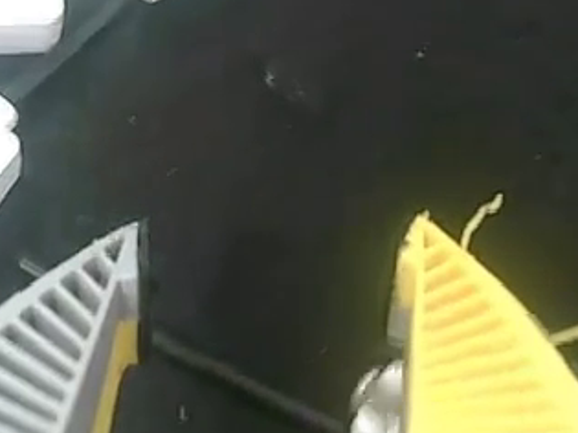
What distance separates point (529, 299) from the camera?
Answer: 23.0 cm.
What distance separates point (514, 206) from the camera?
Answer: 23.9 cm.
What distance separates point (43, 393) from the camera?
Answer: 9.4 cm.
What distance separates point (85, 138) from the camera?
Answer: 21.1 cm.
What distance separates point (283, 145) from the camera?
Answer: 22.6 cm.
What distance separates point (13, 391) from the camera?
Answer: 9.3 cm.
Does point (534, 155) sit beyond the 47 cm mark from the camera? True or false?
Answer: False.
